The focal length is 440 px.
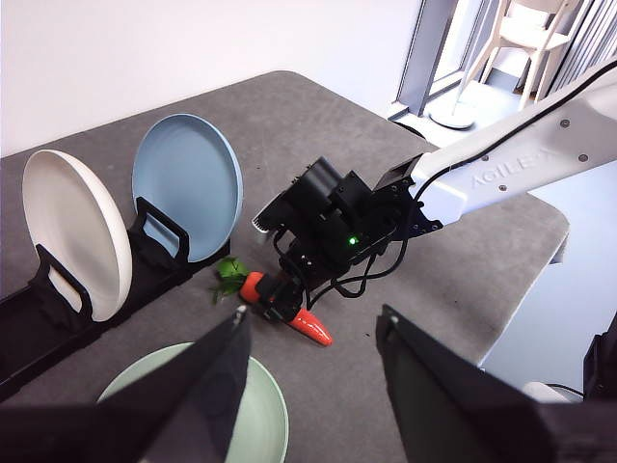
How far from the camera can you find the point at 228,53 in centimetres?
102.1

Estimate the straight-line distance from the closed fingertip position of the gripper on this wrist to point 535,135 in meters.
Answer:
0.320

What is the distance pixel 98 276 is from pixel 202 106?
56.4 cm

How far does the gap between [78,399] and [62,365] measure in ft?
0.169

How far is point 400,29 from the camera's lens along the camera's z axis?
1.730m

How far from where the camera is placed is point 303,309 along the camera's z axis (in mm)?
581

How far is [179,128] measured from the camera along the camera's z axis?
0.607m

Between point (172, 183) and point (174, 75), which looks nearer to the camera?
point (172, 183)

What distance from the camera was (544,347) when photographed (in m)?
1.609

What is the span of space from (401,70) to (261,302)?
1669 mm

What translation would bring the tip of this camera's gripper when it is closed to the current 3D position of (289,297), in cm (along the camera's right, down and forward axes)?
(-3.2, 5.3, 40.3)

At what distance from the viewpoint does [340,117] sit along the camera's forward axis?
3.371ft

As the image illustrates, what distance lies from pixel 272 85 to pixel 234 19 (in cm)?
17.6

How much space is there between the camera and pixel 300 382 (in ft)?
1.725

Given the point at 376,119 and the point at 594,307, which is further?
the point at 594,307

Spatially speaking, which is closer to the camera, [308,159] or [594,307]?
[308,159]

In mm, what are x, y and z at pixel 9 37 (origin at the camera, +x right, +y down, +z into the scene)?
(-455, -290, 647)

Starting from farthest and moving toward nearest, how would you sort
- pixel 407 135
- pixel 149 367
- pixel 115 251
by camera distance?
pixel 407 135
pixel 149 367
pixel 115 251

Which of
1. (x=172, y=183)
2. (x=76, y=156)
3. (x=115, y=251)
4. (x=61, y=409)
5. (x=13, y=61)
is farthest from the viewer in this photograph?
(x=76, y=156)

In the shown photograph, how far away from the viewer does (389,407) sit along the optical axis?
1.698 feet

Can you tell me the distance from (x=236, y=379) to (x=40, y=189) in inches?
20.48

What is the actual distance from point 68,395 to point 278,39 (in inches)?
37.75

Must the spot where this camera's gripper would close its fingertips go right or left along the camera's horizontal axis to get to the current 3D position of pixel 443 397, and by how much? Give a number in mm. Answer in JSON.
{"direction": "right", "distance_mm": 24}

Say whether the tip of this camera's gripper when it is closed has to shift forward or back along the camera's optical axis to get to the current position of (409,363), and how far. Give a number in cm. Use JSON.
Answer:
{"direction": "back", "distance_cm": 3.2}

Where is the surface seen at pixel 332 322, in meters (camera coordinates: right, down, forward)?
(0.022, 0.123, 0.596)

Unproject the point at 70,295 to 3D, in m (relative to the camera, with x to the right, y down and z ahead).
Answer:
(-0.301, 0.078, 0.542)

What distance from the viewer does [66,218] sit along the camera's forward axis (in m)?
0.535
